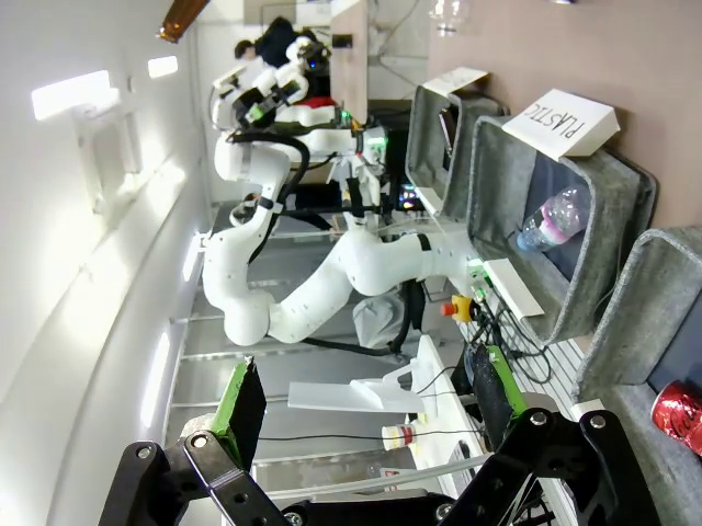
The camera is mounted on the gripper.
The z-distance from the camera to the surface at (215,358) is 3.6 metres.
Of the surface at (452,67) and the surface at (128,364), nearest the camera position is the surface at (452,67).
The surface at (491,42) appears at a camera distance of 0.6 metres.
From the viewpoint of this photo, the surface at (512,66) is 0.6 metres away.
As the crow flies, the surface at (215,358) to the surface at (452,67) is 3.4 metres.
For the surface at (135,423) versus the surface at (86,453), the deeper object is the surface at (135,423).
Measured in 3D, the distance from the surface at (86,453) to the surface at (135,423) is 0.7 metres.
